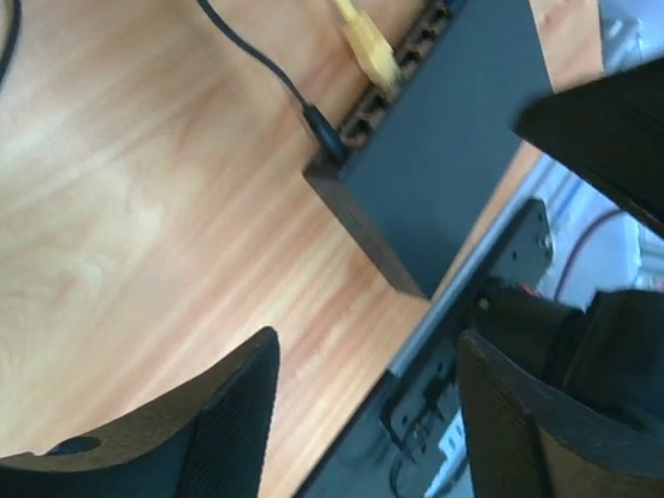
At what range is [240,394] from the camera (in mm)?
108

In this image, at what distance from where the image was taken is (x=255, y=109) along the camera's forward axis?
218 millimetres

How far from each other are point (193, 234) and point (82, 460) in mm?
150

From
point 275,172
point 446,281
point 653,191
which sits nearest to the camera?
point 653,191

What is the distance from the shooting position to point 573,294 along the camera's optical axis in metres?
0.50

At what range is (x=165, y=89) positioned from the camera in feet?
0.63

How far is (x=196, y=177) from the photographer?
20.6 centimetres

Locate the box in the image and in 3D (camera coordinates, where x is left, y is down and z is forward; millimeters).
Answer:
(453,126), at (-59, -60, 268)

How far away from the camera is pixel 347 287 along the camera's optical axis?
280 mm

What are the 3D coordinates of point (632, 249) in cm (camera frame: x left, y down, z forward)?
(-34.1, 0.0, 60.1)

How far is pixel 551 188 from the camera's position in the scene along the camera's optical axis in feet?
1.38

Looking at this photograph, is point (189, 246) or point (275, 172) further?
point (275, 172)

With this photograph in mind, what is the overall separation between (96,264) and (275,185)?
78 mm

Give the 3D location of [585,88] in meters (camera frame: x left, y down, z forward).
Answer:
(-0.080, -0.051, 0.170)

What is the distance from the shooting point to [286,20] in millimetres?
218

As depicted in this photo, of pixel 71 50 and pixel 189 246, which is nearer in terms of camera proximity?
pixel 71 50

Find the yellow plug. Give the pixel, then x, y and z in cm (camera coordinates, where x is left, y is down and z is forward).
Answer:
(368,48), at (-1.5, -8.3, 23.0)

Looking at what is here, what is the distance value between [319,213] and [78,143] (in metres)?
0.11

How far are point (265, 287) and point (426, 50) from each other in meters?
0.13
